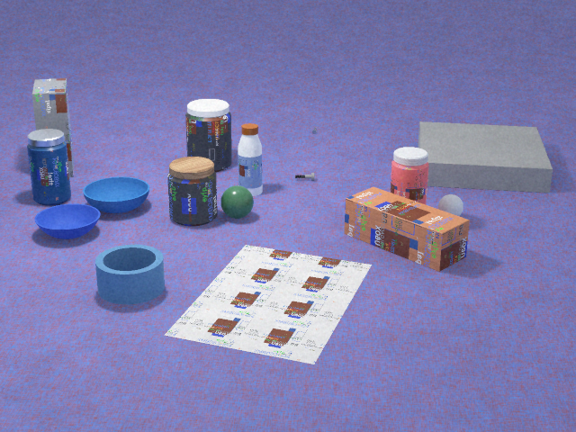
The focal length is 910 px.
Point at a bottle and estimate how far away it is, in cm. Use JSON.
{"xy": [250, 159], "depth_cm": 162.6}
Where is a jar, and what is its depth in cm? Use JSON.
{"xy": [210, 131], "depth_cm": 172.3}
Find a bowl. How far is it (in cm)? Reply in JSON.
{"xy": [116, 193], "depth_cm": 163.5}
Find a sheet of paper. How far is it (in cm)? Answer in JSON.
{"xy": [273, 303], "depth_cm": 129.0}
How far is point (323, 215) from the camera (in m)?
1.578
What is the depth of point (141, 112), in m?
2.122
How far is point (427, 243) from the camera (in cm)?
138.5
